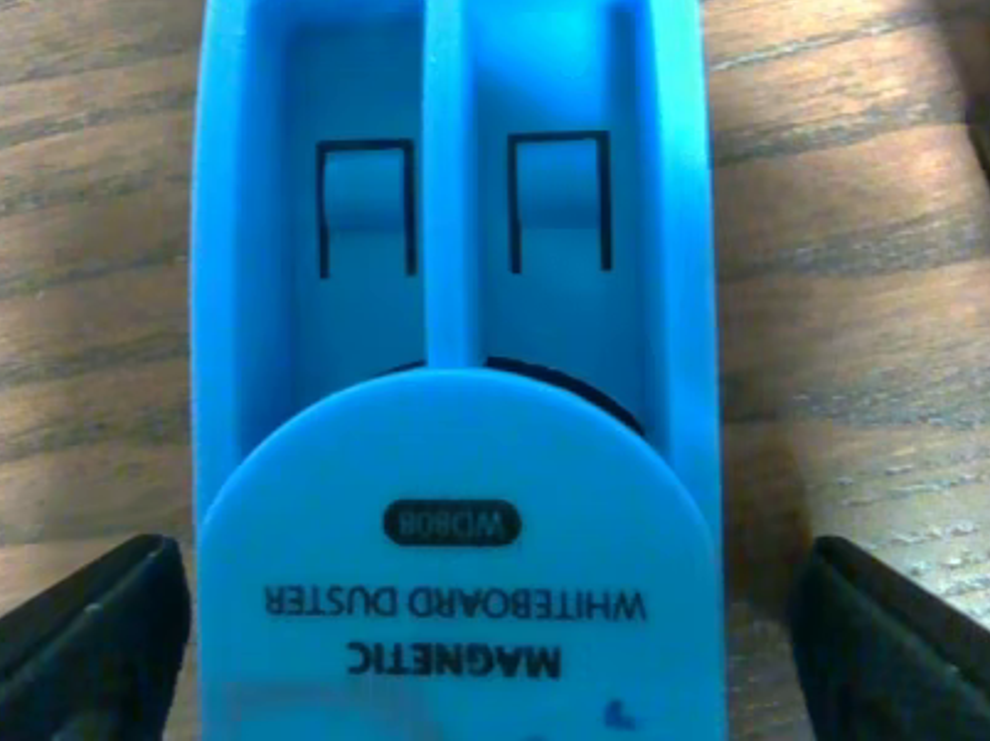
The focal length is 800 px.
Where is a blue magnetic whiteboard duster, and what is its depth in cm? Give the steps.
Location: (456, 323)
Opposite edges: (193, 347), (715, 334)
Apparent span = √((715 - 193)² + (347 - 334)²) = 522 px
Actual span ≈ 5.1 cm
Depth = focal length × actual span / apparent span = 800 × 5.1 / 522 = 7.8 cm
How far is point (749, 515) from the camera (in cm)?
9.8
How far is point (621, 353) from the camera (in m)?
0.085
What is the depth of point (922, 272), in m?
0.097
